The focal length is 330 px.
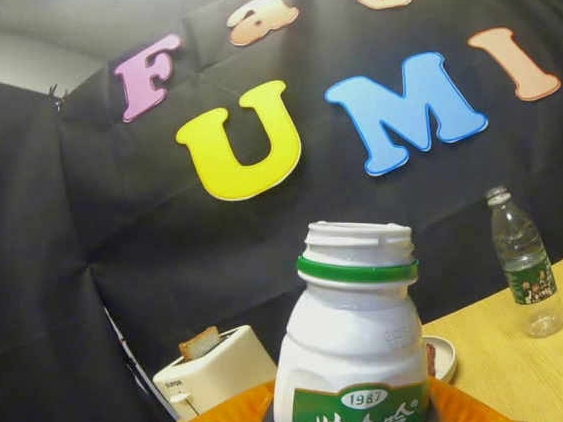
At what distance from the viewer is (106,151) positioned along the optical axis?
2.981ft

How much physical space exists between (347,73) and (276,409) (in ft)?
2.798

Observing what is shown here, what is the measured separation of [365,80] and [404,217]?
41.5 cm

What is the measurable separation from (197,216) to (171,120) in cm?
33.4

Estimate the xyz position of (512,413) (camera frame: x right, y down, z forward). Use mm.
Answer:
(213, 223, 197)

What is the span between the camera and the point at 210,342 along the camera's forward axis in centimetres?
46.7

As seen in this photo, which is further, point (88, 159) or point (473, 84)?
point (88, 159)

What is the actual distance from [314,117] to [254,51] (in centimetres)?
33.1

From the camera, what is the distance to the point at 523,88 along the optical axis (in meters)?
0.652

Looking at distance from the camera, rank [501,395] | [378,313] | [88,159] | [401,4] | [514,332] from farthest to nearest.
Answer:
[88,159]
[401,4]
[514,332]
[501,395]
[378,313]

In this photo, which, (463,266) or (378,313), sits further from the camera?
(463,266)

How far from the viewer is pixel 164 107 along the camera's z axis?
885mm

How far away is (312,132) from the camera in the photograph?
0.769m

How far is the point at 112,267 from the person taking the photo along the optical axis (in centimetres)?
84.5

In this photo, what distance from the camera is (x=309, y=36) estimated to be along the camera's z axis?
2.691 ft

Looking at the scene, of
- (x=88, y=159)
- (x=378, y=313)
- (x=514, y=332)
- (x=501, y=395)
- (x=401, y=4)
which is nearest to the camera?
(x=378, y=313)

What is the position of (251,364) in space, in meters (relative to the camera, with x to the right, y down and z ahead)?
(-0.057, 0.264, 0.452)

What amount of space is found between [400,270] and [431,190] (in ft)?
2.198

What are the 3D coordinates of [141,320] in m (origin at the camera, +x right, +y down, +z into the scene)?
(-0.405, 0.324, 0.808)

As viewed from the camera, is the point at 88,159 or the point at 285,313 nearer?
the point at 285,313

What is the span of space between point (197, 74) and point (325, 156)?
1.652 feet

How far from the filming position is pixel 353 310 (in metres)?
0.092

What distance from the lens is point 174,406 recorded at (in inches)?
14.54
